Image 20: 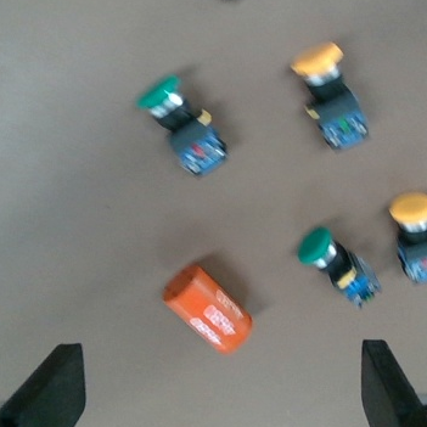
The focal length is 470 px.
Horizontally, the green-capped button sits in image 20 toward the right.
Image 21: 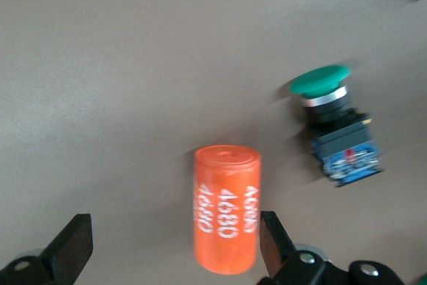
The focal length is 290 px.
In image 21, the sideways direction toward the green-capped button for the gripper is right.
